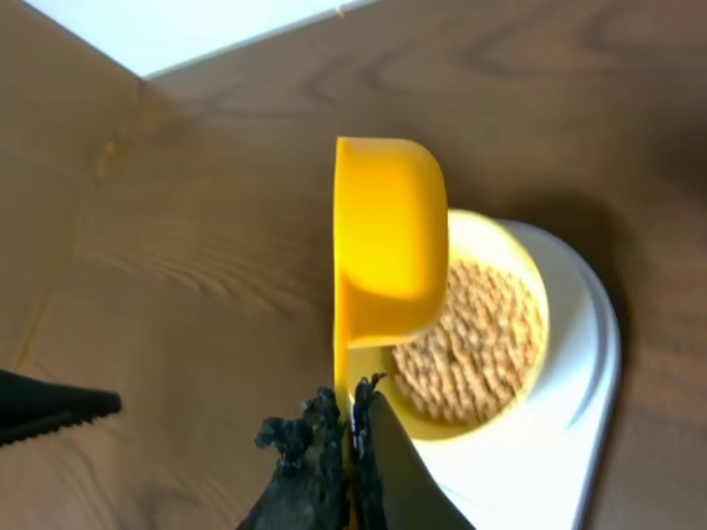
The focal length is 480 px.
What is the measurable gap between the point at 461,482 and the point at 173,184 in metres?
0.553

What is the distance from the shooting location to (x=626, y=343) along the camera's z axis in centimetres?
26.4

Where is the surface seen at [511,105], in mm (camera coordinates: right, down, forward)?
(118, -120, 361)

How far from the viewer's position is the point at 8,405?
0.688ft

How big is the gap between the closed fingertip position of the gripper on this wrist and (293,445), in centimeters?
1.8

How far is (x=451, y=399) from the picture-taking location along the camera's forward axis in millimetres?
258

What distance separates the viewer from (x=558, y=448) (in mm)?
246

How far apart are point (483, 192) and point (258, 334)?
24.0 centimetres

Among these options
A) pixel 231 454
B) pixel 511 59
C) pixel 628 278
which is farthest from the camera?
pixel 231 454

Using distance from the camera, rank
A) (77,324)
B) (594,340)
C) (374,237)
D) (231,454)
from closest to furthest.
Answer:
(374,237), (594,340), (231,454), (77,324)

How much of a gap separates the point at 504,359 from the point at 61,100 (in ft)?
2.824

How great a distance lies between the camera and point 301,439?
0.268 feet

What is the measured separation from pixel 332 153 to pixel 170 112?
414 millimetres

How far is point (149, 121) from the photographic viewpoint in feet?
2.598

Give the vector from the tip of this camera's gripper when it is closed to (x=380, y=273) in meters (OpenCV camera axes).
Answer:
(0.011, -0.032, 0.023)

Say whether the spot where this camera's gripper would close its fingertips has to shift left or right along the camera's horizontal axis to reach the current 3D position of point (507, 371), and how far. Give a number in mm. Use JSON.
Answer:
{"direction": "right", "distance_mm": 83}

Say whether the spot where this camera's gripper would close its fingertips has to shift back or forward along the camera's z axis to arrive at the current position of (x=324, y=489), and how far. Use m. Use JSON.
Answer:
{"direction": "back", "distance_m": 0.030}

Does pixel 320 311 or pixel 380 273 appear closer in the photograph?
pixel 380 273

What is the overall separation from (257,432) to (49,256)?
0.618 m

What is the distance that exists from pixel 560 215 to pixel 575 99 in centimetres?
8.6

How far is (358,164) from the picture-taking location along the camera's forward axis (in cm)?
12.3

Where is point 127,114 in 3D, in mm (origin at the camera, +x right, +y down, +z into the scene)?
(-422, -282, 869)

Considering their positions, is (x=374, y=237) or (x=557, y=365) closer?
(x=374, y=237)

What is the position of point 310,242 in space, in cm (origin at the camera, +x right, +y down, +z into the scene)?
(-4.1, -2.1, 44.6)

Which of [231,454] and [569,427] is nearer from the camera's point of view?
[569,427]

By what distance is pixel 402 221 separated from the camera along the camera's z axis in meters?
0.118

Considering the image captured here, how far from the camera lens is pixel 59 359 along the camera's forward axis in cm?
70.0
